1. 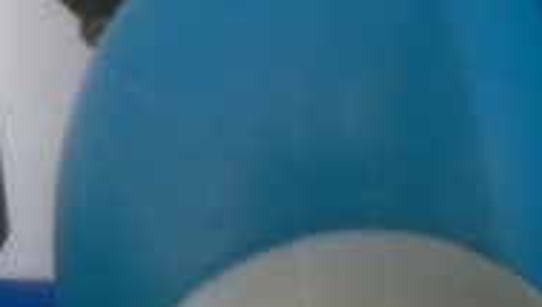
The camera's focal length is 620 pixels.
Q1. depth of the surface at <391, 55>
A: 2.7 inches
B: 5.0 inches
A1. A

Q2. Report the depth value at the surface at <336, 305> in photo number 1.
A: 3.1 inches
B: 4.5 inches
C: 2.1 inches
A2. C

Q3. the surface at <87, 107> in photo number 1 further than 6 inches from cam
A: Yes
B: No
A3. B

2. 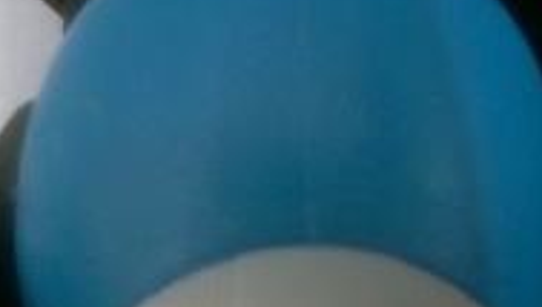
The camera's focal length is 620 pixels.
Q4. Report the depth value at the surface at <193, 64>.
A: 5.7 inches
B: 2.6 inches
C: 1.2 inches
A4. B

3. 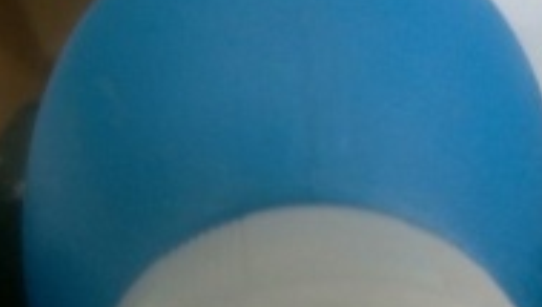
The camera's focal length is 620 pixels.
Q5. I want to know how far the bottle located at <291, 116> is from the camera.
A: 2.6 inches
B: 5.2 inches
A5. A

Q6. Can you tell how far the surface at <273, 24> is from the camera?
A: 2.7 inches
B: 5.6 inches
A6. A

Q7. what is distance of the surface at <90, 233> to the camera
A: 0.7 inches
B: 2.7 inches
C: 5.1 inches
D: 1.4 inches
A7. B

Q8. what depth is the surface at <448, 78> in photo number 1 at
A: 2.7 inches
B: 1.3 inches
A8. A

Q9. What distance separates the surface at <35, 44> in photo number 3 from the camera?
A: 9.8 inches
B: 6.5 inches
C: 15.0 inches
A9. C

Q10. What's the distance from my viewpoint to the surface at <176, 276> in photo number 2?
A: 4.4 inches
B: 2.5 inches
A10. B

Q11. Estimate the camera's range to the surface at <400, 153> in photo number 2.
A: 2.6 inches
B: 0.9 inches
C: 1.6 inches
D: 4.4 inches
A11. A

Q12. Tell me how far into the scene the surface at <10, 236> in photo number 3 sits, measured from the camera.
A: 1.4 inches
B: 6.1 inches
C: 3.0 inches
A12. C

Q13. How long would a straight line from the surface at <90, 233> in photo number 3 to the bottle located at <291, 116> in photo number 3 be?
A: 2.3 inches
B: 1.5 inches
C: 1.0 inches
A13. C

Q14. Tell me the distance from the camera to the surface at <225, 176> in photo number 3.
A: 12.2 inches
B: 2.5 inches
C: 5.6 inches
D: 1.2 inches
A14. B

